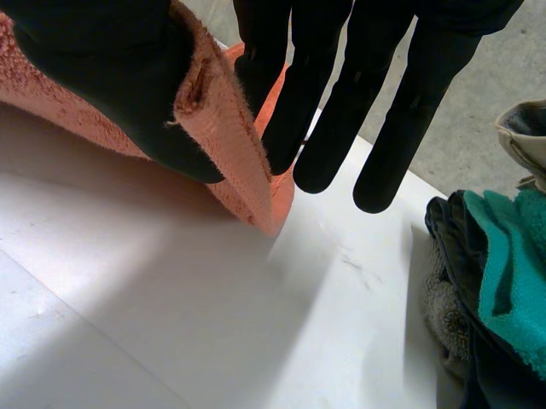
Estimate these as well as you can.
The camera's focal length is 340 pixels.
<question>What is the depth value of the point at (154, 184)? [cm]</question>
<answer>21.8 centimetres.</answer>
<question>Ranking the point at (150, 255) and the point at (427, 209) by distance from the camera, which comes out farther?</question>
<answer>The point at (427, 209).</answer>
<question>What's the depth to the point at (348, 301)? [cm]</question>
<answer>22.2 centimetres.</answer>
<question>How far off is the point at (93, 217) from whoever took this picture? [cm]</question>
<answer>17.3 centimetres.</answer>
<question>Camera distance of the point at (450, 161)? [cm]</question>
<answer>56.3 centimetres.</answer>
